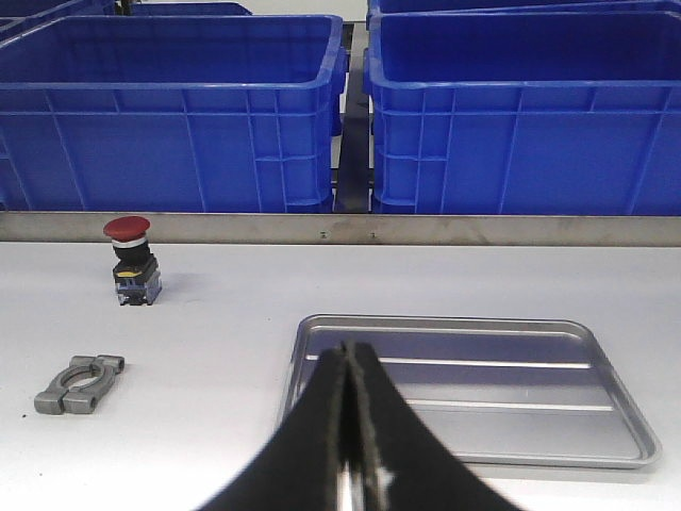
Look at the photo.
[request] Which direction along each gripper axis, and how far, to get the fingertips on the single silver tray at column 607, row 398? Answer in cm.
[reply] The TCP reaches the single silver tray at column 607, row 398 after a tool-frame translation of 18.2 cm right, 15.8 cm down and 20.8 cm forward.
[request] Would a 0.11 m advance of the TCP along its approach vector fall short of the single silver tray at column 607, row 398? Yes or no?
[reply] Yes.
